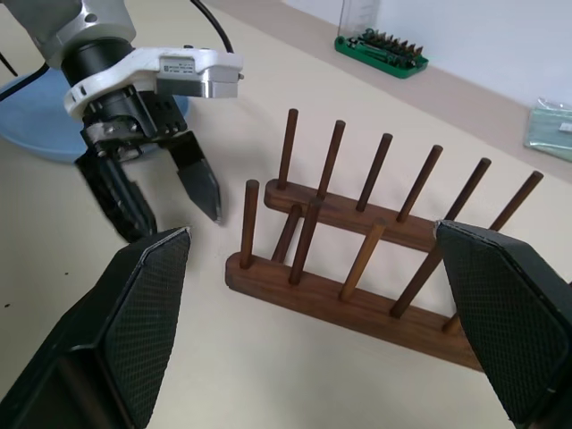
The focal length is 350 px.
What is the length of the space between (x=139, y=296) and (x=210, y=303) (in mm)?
194

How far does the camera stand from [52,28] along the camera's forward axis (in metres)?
0.209

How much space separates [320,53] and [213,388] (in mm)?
598

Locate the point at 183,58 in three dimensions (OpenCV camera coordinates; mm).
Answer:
(-55, -87, 197)

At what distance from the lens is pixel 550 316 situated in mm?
60

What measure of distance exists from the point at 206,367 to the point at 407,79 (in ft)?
1.905

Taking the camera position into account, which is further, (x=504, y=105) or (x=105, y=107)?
(x=504, y=105)

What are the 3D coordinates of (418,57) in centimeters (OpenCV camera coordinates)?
(25.4, -28.9, 65.1)

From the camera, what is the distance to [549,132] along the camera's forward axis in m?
0.515

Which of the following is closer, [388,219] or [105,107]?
[105,107]

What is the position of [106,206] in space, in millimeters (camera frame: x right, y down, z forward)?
(-111, -4, 223)

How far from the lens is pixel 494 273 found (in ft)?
0.248

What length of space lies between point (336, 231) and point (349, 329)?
97 mm

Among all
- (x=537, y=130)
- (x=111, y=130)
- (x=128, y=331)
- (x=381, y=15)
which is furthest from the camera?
(x=381, y=15)

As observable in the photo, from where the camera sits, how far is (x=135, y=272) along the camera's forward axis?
6.9 centimetres

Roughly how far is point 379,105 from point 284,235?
31.6 cm

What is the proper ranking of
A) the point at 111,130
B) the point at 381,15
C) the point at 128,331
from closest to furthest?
the point at 128,331 < the point at 111,130 < the point at 381,15

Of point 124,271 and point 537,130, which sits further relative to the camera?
point 537,130

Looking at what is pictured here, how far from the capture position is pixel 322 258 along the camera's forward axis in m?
0.299

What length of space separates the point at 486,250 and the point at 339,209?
24.1 centimetres

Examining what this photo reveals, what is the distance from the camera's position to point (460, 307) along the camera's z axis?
3.56 inches

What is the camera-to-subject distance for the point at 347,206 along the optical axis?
0.325m

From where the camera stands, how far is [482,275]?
0.263ft
